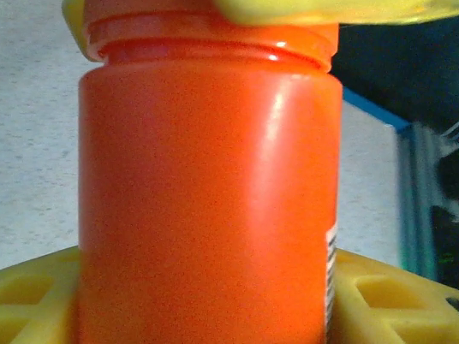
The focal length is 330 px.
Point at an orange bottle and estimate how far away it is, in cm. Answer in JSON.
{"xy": [210, 116], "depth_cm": 4.7}
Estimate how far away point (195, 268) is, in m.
0.048
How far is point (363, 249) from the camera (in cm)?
41.5
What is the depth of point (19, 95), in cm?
40.2
